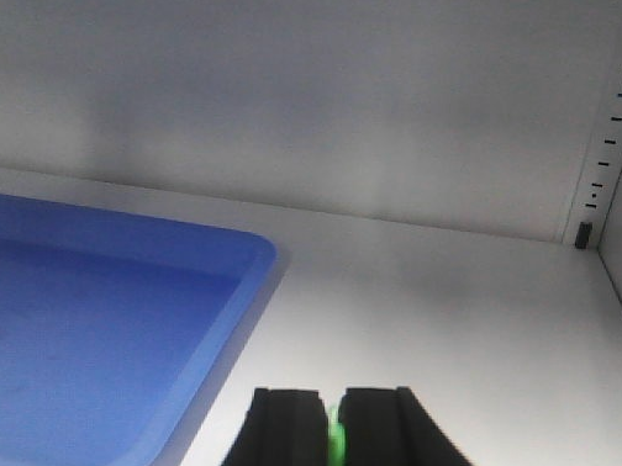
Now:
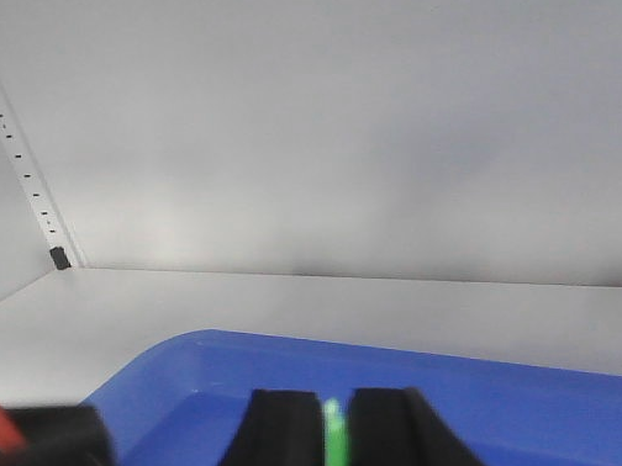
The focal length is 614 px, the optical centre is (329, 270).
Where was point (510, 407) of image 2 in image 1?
[131, 234]
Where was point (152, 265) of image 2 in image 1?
out of view
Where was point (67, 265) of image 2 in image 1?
out of view
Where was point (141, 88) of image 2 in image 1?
out of view
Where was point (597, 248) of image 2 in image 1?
[218, 168]
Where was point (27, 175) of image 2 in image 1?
out of view
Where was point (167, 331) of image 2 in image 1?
out of view
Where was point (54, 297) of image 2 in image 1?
out of view
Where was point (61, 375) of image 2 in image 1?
out of view
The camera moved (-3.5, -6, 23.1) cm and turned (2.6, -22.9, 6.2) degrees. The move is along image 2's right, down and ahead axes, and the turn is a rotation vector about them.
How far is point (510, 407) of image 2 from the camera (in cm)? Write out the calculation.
Same point in image 1: (131, 234)
Lens distortion: small
Corrected for the turn = (131, 234) rotated by (-2.6, 22.9, -6.2) degrees = (382, 271)
Parallax in y = 271 − 407 = -136 px
Pixels from centre = 271 − 270 = 1 px
Depth = (focal length × move down − pixels from centre × move ahead) ÷ parallax = (614 × (-6) − 1 × 23.1) ÷ (-136) = (-3684 − 23.1) ÷ (-136) = -3707.1 ÷ (-136) = 27.3 cm
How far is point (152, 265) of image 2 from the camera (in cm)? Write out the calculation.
Same point in image 1: out of view, so can't triangulate
Depth ≈ 57.7 cm
